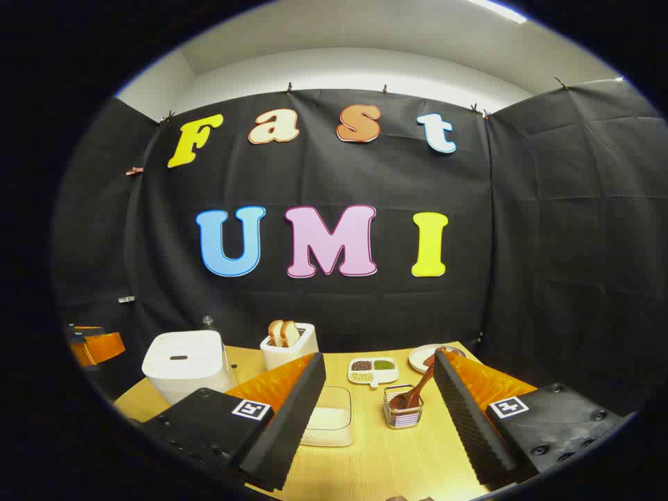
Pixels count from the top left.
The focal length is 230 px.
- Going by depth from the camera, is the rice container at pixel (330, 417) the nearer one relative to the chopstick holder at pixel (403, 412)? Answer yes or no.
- No
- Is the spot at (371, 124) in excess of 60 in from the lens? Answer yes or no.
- No
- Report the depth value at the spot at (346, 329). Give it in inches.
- Approximately 33.7 in
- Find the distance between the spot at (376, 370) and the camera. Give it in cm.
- Approximately 59.7 cm
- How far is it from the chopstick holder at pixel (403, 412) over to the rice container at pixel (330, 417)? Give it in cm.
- Approximately 18.5 cm
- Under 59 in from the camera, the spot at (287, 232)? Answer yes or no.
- Yes
